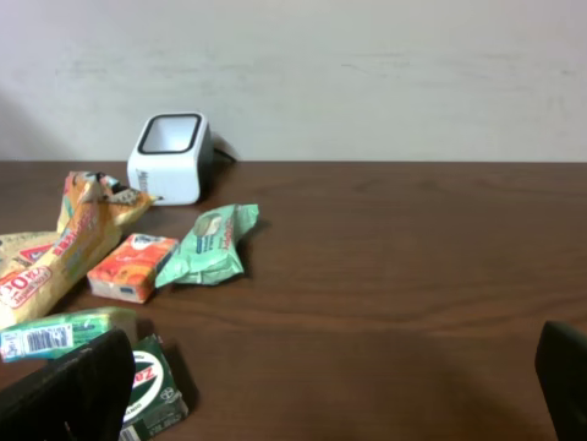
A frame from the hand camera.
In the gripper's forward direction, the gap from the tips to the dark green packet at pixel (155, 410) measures 9.9 centimetres.
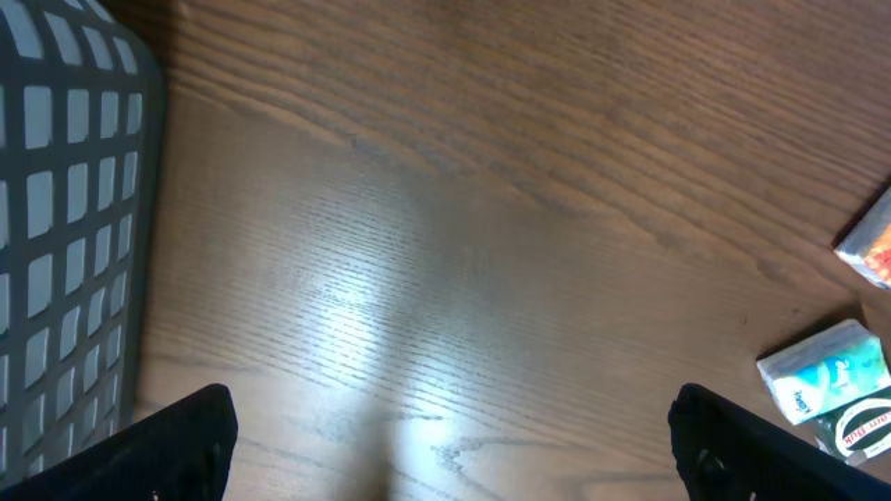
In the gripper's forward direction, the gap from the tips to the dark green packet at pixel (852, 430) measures 18.1 centimetres.
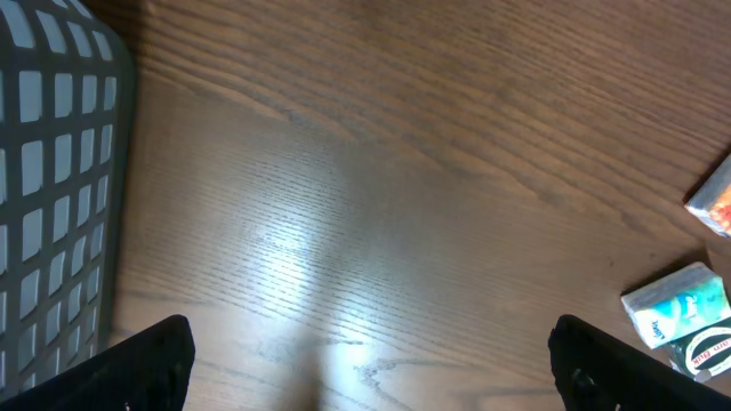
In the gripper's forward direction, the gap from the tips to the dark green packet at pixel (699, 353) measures 18.1 centimetres.
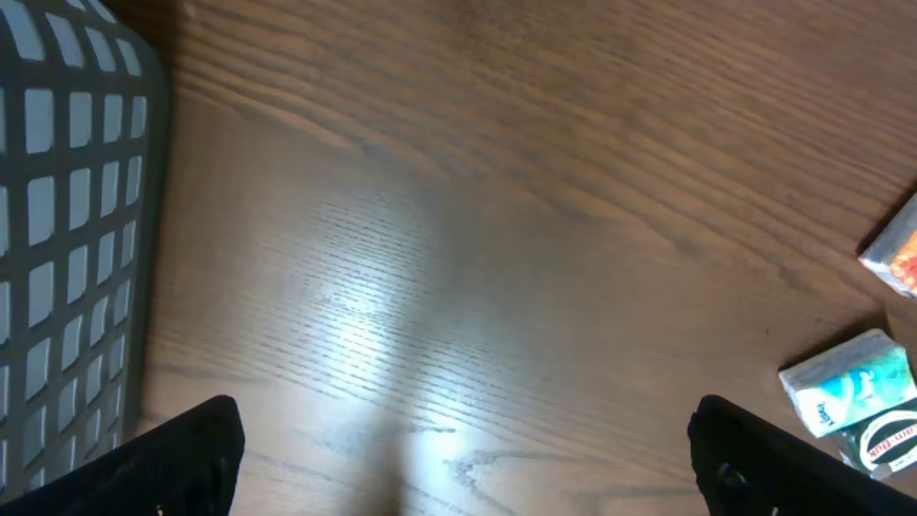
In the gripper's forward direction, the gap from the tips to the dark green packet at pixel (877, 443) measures 18.1 centimetres.
